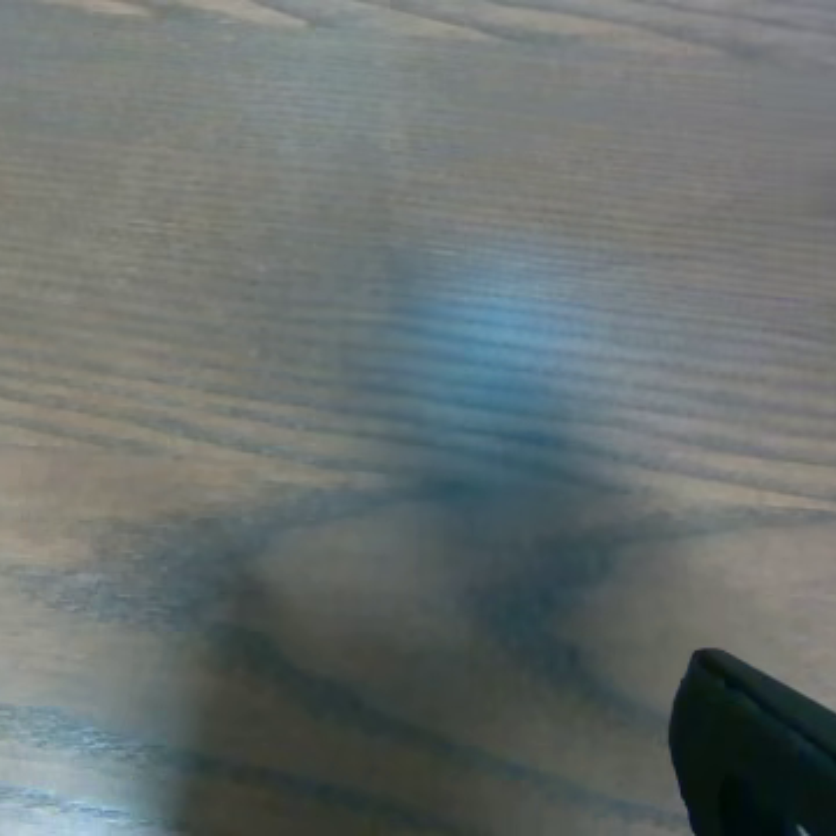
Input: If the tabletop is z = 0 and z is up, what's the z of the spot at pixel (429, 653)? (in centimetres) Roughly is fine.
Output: 0 centimetres
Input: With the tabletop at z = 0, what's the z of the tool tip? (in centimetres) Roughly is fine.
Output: 10 centimetres
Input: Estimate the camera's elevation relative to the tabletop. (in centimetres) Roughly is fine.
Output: 20 centimetres
